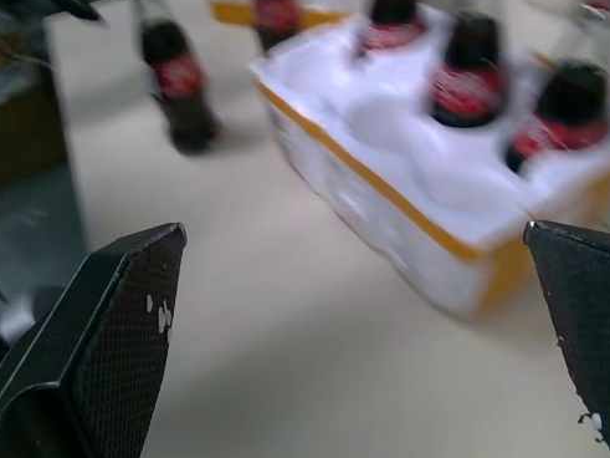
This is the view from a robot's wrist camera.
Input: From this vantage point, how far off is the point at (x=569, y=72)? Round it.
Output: 0.29 m
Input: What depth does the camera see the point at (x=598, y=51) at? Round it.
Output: 0.28 m
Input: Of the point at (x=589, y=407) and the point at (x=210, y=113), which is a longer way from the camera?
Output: the point at (x=210, y=113)
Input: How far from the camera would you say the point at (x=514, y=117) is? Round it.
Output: 0.36 m
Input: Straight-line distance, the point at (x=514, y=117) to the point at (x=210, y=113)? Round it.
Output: 0.29 m
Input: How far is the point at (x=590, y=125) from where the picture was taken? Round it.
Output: 0.30 m
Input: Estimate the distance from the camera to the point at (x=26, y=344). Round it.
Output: 0.06 m
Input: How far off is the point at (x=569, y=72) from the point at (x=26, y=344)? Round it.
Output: 0.32 m
